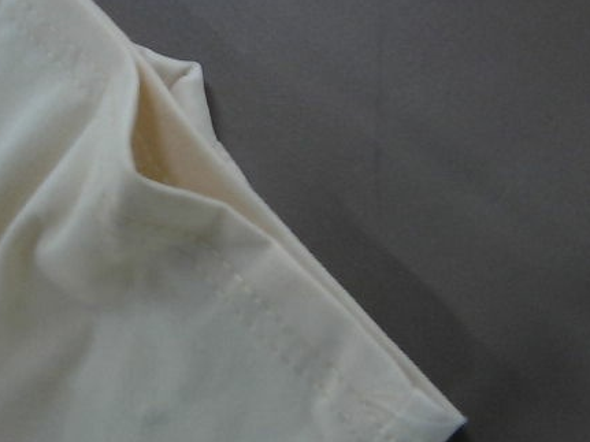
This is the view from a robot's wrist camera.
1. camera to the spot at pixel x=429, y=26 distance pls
16.1 cm
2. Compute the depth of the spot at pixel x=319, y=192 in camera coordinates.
16.1 cm
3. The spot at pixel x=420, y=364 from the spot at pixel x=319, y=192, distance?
4.8 cm
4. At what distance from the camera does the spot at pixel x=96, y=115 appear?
16.1 cm
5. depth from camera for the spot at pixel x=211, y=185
15.6 cm
